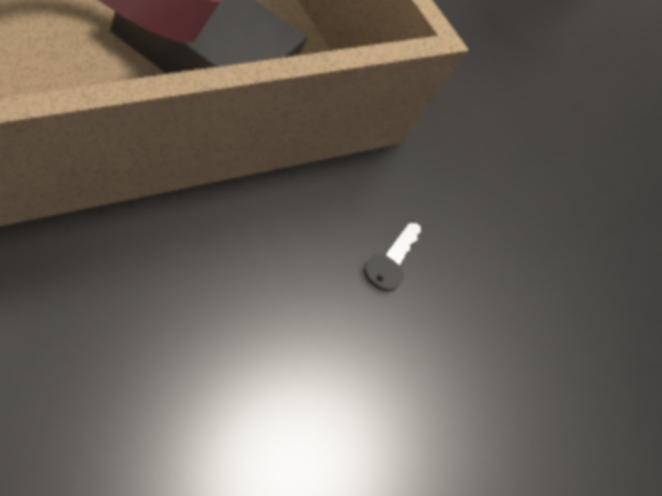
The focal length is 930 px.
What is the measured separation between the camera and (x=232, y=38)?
1.602 ft

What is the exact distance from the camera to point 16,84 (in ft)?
1.48

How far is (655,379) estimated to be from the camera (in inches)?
20.07

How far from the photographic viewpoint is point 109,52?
1.596 feet

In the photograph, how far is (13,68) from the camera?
456 millimetres

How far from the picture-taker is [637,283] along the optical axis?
0.55 metres
